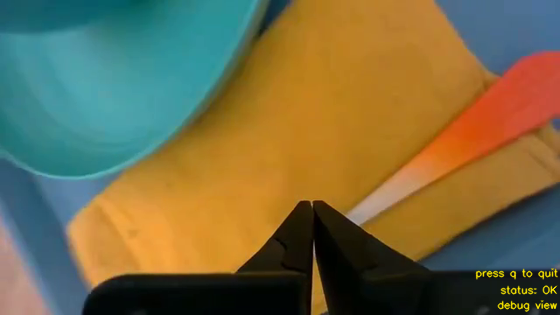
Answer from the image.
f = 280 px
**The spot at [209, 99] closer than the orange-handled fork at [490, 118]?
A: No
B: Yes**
A

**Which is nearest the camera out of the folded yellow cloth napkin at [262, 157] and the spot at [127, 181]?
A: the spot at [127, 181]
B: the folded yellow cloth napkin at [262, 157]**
B

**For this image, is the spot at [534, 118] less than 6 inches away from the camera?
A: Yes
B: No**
A

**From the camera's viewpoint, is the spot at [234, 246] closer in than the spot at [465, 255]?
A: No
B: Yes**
A

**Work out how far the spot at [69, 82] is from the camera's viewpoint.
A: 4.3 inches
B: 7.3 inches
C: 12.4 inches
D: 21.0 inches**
B

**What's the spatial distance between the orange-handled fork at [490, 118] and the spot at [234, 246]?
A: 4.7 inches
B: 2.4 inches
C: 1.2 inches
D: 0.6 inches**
A

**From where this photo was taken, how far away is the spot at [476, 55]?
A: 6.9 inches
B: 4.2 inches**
B

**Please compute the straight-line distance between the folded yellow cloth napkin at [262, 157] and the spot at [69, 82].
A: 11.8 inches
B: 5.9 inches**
B

